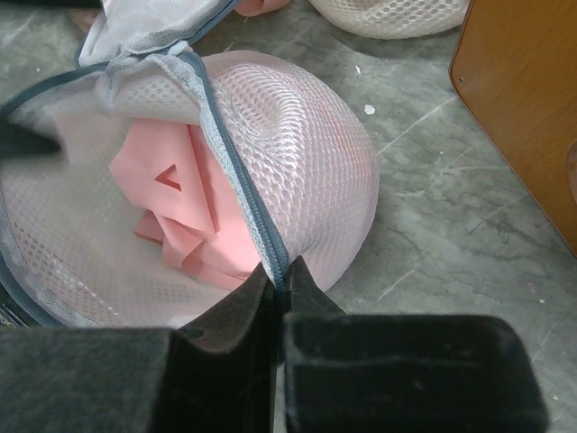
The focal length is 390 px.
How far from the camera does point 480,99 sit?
0.219 meters

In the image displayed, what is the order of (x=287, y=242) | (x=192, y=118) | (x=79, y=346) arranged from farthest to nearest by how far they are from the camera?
1. (x=192, y=118)
2. (x=287, y=242)
3. (x=79, y=346)

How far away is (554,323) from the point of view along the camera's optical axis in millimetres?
226

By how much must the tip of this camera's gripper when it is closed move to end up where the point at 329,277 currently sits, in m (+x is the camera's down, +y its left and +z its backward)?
(0.010, -0.020, -0.033)

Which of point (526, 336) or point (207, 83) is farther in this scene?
point (526, 336)

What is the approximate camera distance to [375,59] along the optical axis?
0.264 meters

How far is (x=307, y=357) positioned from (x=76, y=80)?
0.199m

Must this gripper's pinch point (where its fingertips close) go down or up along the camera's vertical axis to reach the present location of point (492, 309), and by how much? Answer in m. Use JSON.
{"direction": "down", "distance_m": 0.039}

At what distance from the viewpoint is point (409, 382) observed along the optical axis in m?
0.030

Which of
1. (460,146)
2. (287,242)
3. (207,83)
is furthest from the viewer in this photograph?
(460,146)

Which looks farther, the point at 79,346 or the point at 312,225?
the point at 312,225

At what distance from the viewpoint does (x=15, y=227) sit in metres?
0.201

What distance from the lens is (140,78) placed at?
17.4 cm

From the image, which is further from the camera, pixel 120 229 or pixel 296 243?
pixel 120 229

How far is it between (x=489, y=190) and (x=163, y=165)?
201 millimetres

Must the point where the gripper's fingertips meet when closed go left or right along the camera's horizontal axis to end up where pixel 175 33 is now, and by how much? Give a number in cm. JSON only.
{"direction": "left", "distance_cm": 4.8}

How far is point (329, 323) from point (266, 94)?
0.148 m

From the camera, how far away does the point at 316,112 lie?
0.556ft

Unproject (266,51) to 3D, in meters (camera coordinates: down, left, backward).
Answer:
(-0.120, 0.016, -0.285)

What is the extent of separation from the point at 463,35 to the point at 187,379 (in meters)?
0.214

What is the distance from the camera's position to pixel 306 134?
0.510ft

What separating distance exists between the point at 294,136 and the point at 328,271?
6.5cm

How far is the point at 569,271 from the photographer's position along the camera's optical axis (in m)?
0.226

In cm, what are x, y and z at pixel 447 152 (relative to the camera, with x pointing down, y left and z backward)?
(-4.1, -10.2, -24.8)

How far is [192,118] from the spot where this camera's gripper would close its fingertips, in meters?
0.080

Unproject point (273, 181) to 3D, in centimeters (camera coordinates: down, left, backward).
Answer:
(-1.2, 0.5, -13.8)

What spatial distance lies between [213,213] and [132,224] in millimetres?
54
